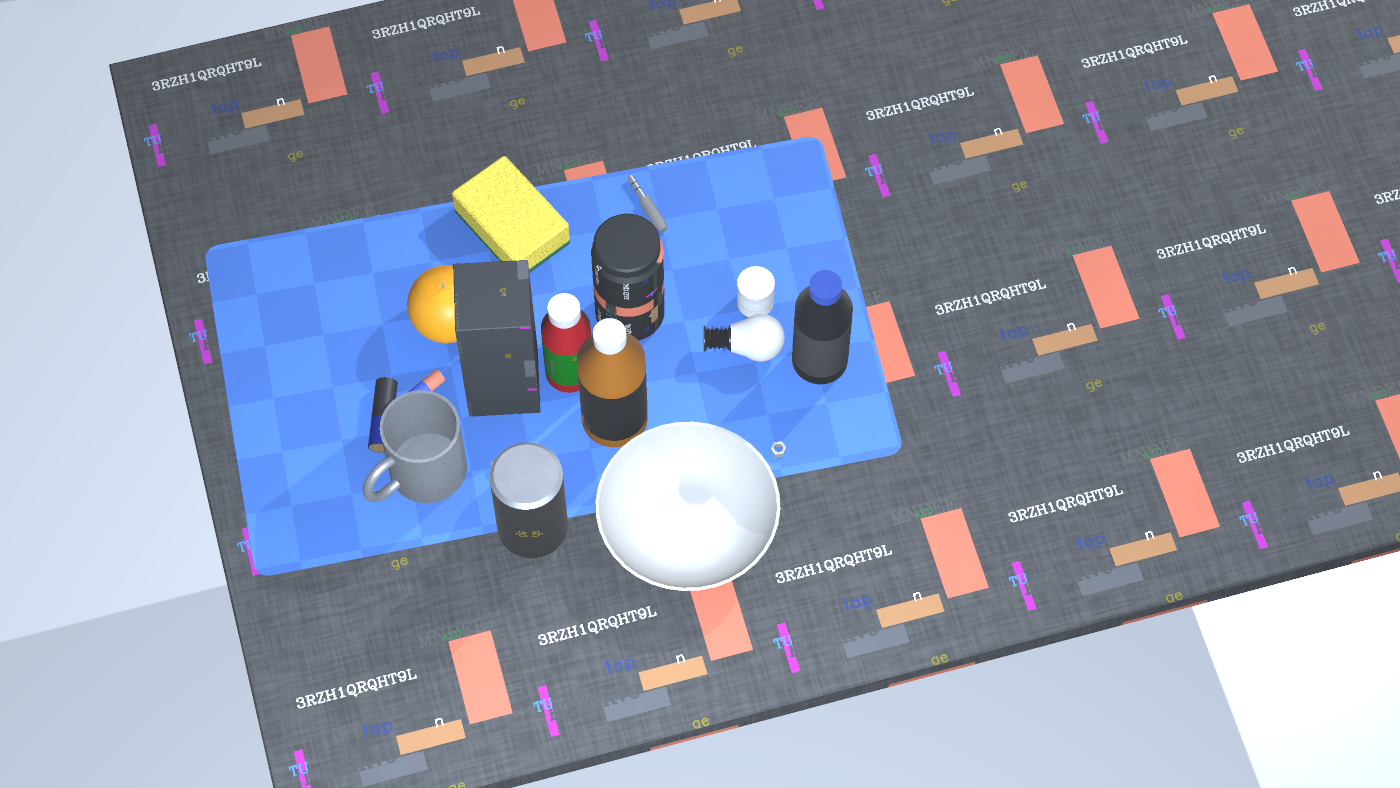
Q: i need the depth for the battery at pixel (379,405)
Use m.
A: around 2.82 m
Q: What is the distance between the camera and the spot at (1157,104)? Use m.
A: around 2.99 m
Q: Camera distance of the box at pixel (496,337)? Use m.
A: around 2.69 m
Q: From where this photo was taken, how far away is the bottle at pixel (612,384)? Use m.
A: around 2.71 m
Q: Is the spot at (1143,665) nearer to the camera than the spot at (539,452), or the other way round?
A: the spot at (539,452)
